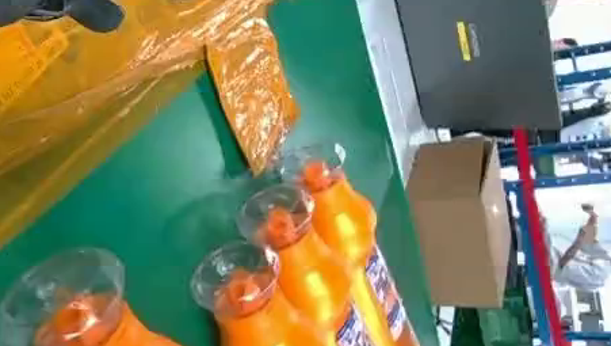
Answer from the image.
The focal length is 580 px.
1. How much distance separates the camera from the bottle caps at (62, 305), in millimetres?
235 millimetres or so.
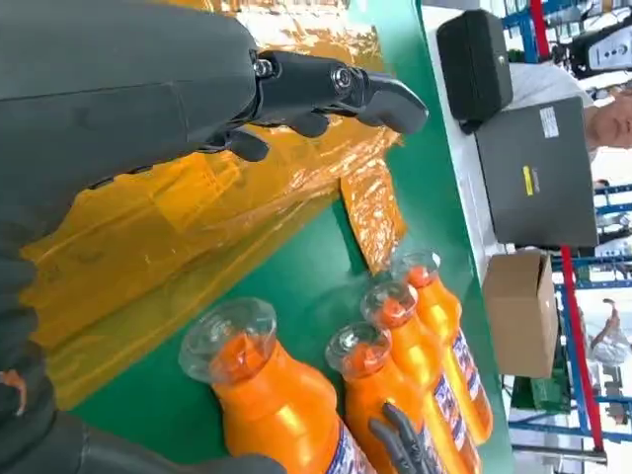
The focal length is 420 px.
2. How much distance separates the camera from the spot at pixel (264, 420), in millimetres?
248 millimetres or so.
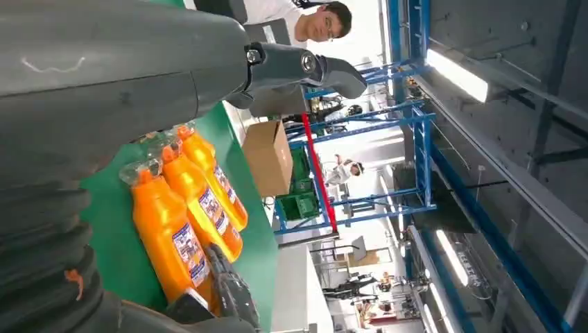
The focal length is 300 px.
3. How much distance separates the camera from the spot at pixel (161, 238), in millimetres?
409 millimetres or so.
